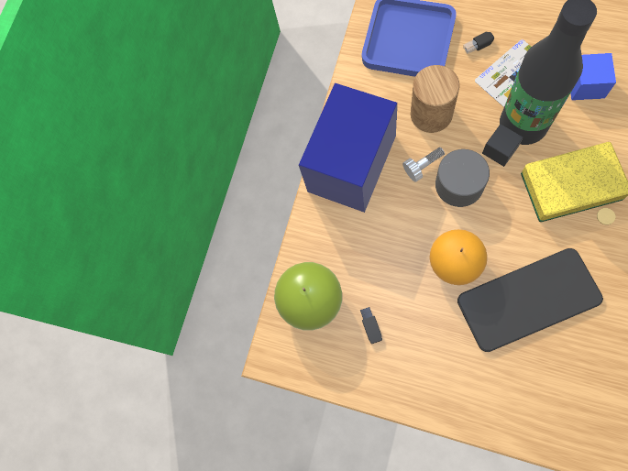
Measured in 3D, the distance from the plug at (x=479, y=42) to the point at (x=439, y=267) is 311 mm.
Comparing the plug at (x=479, y=42) with the point at (x=307, y=122), the nearer to the camera is the plug at (x=479, y=42).
The camera sees the bolt at (x=421, y=164) at a depth of 769 mm.
The range from the camera to the bottle at (x=548, y=73) is 636 mm.
The distance of the sponge at (x=575, y=181) from the bolt at (x=421, y=164) is about 177 mm.
